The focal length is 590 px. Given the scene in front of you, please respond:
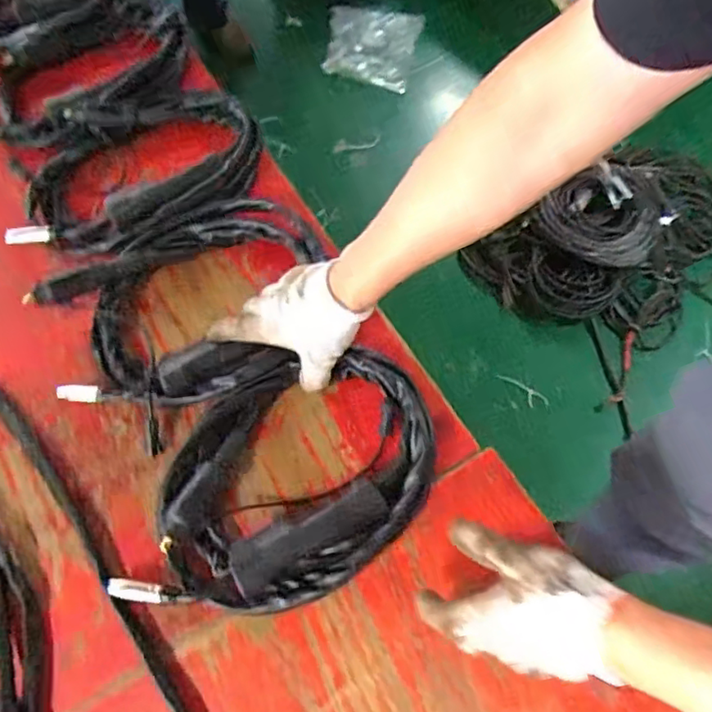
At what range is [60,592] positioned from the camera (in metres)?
0.57

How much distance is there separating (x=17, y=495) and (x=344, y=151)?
1.43m

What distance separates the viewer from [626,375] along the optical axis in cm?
140.3

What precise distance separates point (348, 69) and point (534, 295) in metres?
0.94

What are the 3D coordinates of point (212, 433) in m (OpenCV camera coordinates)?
(-0.148, 0.080, 0.608)

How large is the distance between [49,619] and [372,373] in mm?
388

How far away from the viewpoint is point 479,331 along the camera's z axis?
143.6 centimetres

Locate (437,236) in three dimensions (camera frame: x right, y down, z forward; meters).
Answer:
(0.067, -0.099, 0.487)

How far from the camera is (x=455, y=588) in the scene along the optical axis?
55.8cm

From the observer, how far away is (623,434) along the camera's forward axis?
53.05 inches

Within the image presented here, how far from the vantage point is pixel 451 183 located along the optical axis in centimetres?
46.1

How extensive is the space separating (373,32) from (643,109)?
1743 millimetres

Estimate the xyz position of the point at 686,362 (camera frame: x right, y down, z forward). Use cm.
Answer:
(79.6, 1.5, 142.3)

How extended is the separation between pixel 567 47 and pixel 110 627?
0.60 m

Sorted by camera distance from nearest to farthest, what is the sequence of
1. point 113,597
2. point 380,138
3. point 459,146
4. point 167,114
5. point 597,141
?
point 597,141, point 459,146, point 113,597, point 167,114, point 380,138

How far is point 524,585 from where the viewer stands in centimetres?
43.0

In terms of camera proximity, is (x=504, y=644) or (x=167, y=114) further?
(x=167, y=114)

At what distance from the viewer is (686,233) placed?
1.45 meters

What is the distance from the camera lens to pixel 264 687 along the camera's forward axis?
53.8 centimetres

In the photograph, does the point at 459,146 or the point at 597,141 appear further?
the point at 459,146

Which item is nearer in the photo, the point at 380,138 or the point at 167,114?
the point at 167,114

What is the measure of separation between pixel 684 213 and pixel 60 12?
1382mm

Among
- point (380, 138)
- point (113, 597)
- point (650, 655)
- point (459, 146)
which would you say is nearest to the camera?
point (650, 655)
